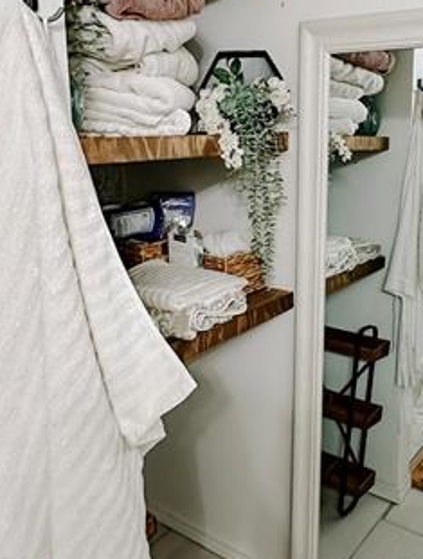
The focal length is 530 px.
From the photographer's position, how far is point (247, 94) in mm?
1159

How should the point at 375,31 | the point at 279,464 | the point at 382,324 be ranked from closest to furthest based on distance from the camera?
the point at 375,31
the point at 382,324
the point at 279,464

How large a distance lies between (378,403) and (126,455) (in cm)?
79

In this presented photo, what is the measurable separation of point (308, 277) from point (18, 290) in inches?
31.4

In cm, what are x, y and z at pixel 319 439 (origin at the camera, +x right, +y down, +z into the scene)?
(30, 42, 146)

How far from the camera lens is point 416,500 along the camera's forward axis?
4.40 feet

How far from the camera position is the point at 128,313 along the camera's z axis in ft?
2.56

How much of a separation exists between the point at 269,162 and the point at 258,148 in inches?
3.4

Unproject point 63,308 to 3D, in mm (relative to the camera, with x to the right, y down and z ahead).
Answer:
(-181, 29, 730)

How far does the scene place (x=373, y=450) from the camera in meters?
1.45

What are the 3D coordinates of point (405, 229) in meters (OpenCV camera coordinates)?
(0.47, -0.12, 1.20)

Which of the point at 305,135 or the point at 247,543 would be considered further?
the point at 247,543

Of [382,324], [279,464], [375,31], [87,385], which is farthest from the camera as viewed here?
[279,464]

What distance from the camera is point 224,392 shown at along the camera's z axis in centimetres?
166

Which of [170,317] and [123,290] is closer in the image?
[123,290]

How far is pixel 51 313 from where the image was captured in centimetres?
73

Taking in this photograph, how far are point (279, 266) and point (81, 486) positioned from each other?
31.1 inches

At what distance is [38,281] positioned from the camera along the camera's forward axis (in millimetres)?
726

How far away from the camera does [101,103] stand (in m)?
1.02

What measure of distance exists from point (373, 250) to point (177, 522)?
1253 millimetres

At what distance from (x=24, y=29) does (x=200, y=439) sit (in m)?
1.39

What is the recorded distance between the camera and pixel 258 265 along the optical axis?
142 centimetres

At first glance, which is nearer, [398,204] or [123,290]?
[123,290]
